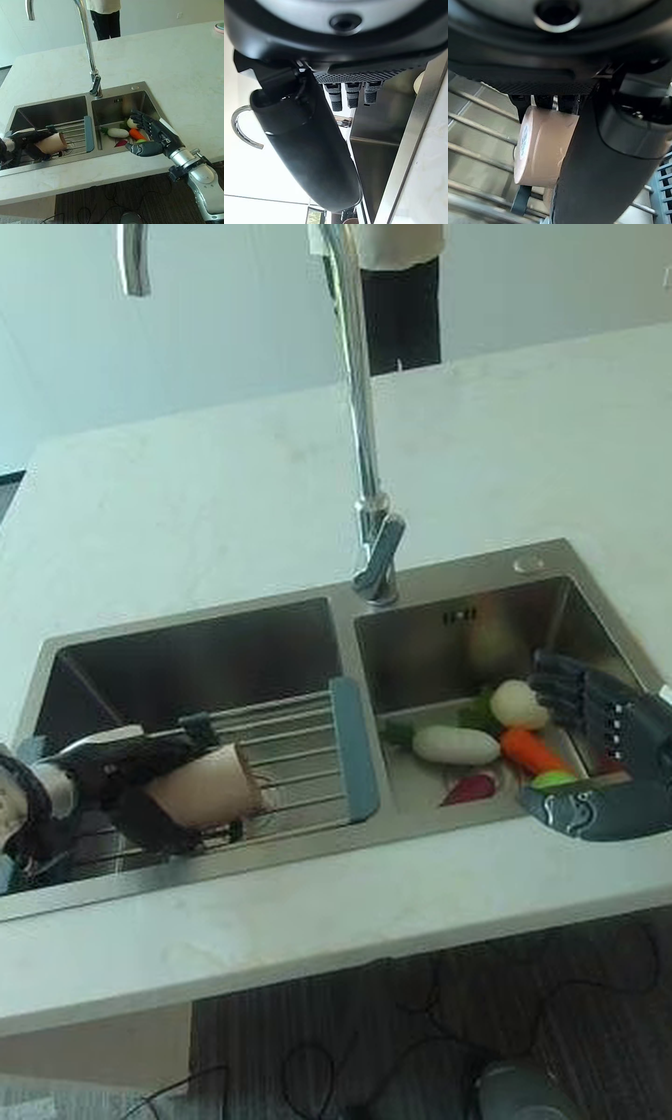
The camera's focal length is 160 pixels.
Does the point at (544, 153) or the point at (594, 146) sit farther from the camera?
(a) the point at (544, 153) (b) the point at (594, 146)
(a) the point at (544, 153)
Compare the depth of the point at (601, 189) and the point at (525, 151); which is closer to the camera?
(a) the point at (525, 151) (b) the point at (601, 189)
(b) the point at (601, 189)
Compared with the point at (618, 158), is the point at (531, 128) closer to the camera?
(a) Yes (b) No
(b) No
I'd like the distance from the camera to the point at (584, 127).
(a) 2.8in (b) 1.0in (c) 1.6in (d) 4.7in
(a) 2.8in
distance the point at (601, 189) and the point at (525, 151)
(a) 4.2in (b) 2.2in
(b) 2.2in
